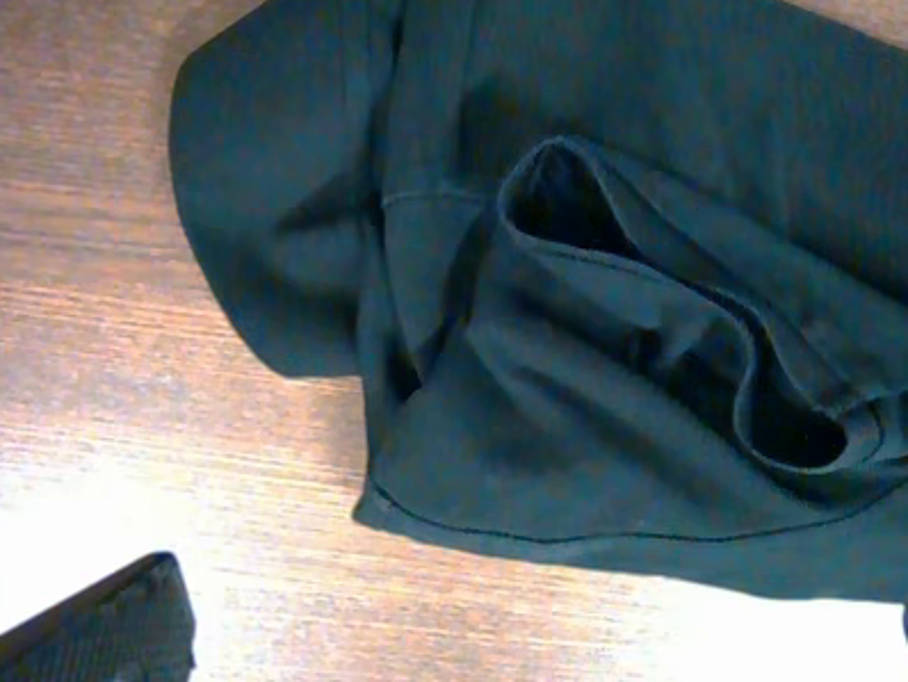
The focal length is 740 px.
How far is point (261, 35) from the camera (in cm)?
23.1
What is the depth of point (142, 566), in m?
0.087
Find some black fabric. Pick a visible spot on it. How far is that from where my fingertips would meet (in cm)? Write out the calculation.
Where the fingertips would meet: at (546, 590), depth ≈ 9.5 cm
Black fabric: at (783, 313), depth ≈ 23.8 cm
Ahead = object depth − fingertip depth = 23.8 − 9.5 = 14.3 cm
Right of the fingertips ≈ 7.5 cm
Down from the fingertips ≈ -3.8 cm
Distance = √(ahead² + right² + down²) = √(14.3² + 7.5² + (-3.8)²) = 16.6 cm
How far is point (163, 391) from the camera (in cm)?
25.5
